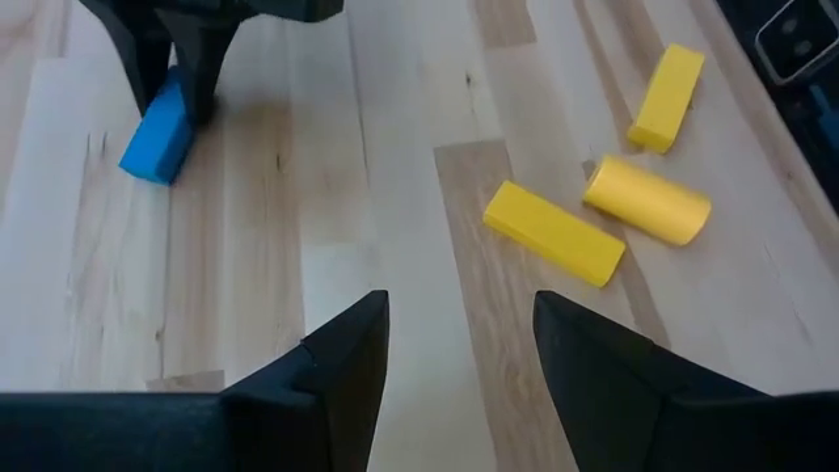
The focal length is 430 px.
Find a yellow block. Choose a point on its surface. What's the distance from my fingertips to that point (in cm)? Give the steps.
Where the fingertips would meet: at (462, 314), depth ≈ 11.0 cm
Yellow block: at (519, 215), depth ≈ 23.6 cm
Ahead = object depth - fingertip depth = 23.6 - 11.0 = 12.6 cm
Right of the fingertips ≈ 4.3 cm
Down from the fingertips ≈ -3.3 cm
Distance = √(ahead² + right² + down²) = √(12.6² + 4.3² + (-3.3)²) = 13.7 cm
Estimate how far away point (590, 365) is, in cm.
7.6
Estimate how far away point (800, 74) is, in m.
0.26
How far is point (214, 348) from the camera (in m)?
0.22
